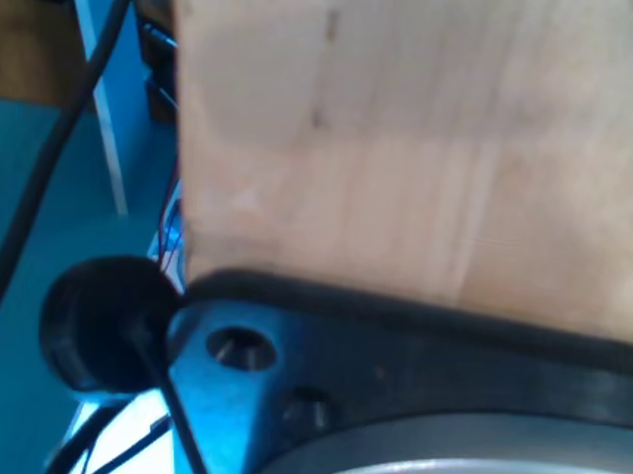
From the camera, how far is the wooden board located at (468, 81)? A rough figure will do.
Estimated at 11 centimeters.
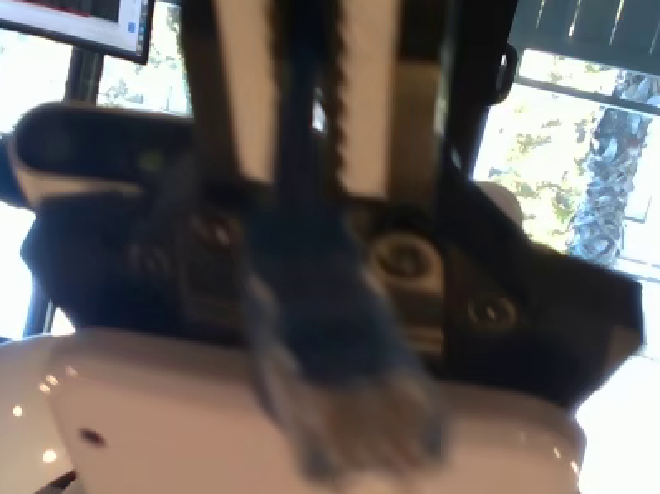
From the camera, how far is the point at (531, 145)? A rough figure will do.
Estimated at 290 centimeters.
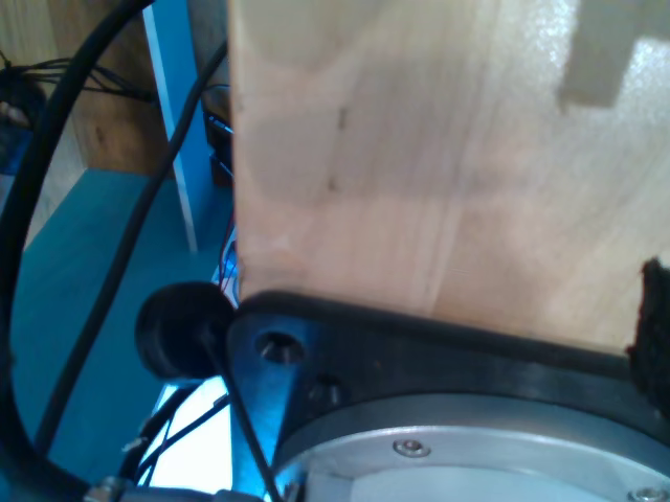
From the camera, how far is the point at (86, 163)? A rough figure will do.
Estimated at 147 centimeters.
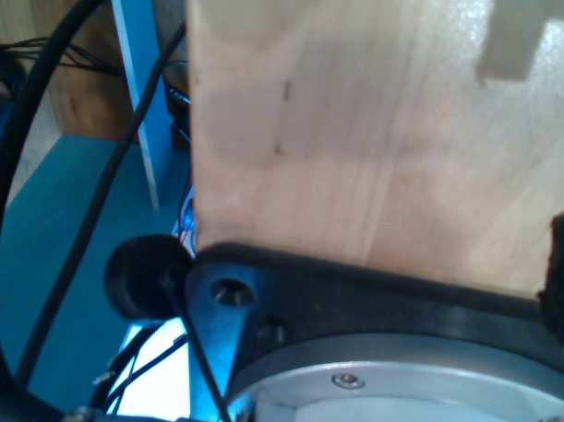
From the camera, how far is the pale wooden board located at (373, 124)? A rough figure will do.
Estimated at 11 centimeters.
